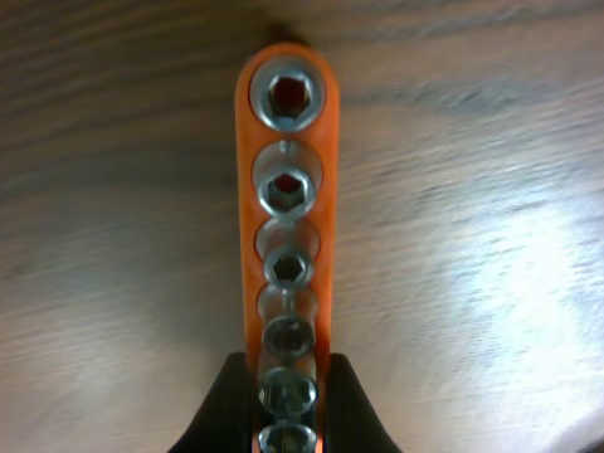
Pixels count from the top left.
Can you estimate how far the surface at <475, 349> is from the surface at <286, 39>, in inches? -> 3 inches
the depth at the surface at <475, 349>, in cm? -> 10 centimeters
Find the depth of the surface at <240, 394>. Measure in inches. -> 3 inches
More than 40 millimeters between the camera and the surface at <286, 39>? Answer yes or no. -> Yes
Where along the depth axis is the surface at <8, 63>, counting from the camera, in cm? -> 8 centimeters
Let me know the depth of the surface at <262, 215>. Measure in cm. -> 7 centimeters
